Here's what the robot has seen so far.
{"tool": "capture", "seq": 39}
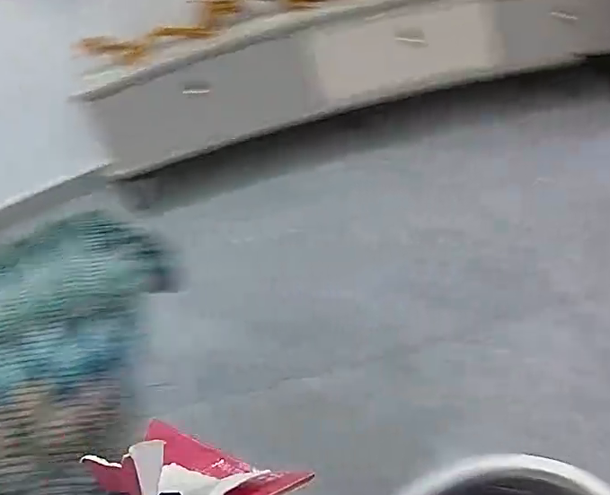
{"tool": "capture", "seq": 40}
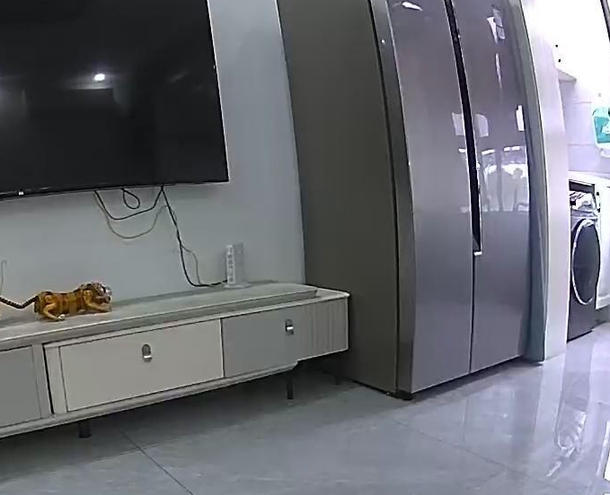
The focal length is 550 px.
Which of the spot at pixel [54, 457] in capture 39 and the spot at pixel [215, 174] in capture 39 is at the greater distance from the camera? The farther one is the spot at pixel [215, 174] in capture 39.
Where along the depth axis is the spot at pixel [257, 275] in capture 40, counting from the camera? The spot at pixel [257, 275] in capture 40 sits about 2.27 m away.
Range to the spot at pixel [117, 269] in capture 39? Looks like 0.39 m.
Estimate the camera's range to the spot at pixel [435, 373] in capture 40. 2.08 m or so.
